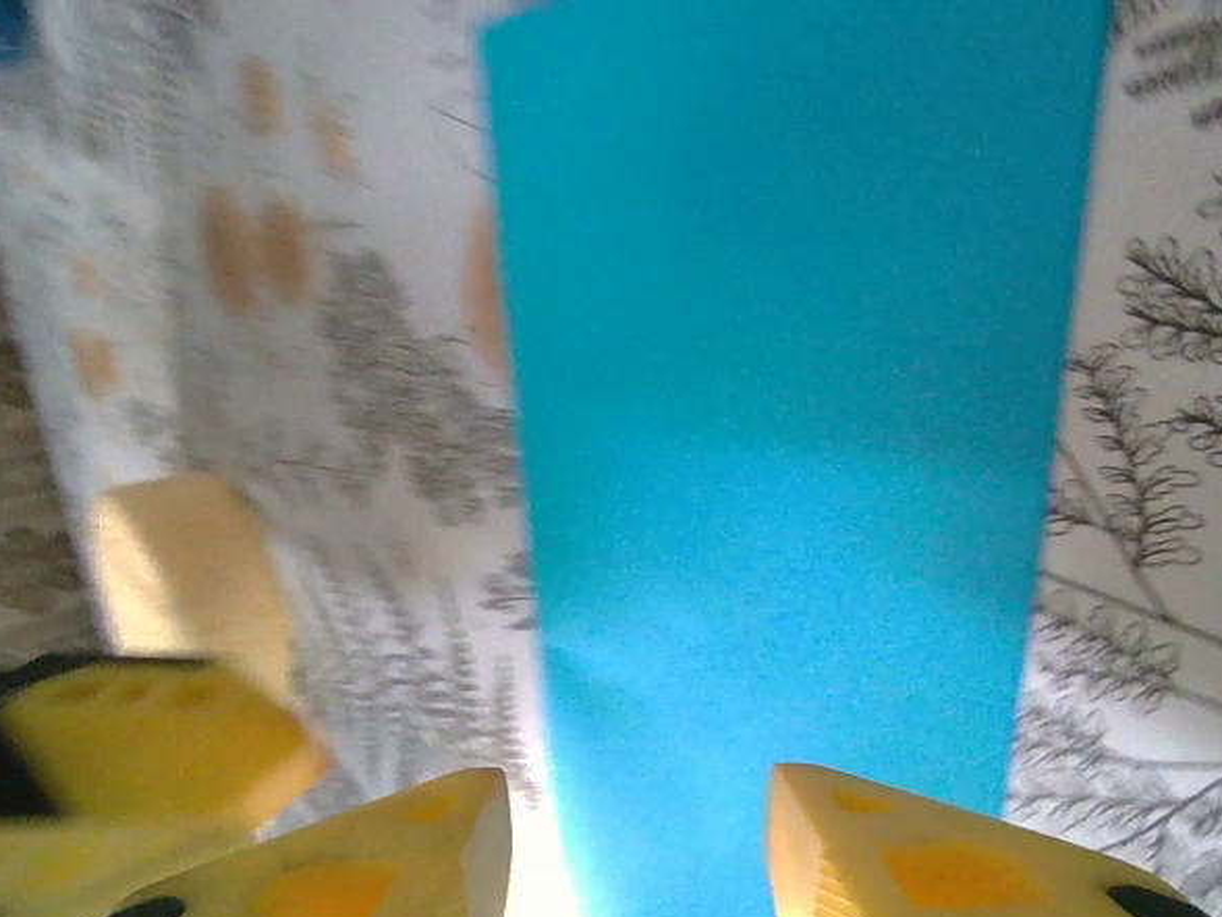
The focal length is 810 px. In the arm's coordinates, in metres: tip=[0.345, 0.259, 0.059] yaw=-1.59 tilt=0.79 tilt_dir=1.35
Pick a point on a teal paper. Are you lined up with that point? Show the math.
Teal paper: at (793, 216)
Going straight down, the gripper lands at: (853, 659)
Offset right in the image ~ -0.012 m
Offset up in the image ~ 0.066 m
Image right, in the arm's axes = (cos(yaw), sin(yaw)) = (cos(-1.59), sin(-1.59)) = (-0.019, -1.000)
Image up, in the arm's axes = (-sin(yaw), cos(yaw)) = (1.000, -0.019)
Move = offset right * image right + offset up * image up = -0.012 * (-0.019, -1.000) + 0.066 * (1.000, -0.019) = (0.066, 0.011) m
Goal = tip + move = (0.345, 0.259) + (0.066, 0.011) = (0.411, 0.270) m
Distance to move = sqrt(0.066**2 + 0.011**2) = 0.067 m
Lined up (within 0.02 m)? 0.067 >= 0.02, so no
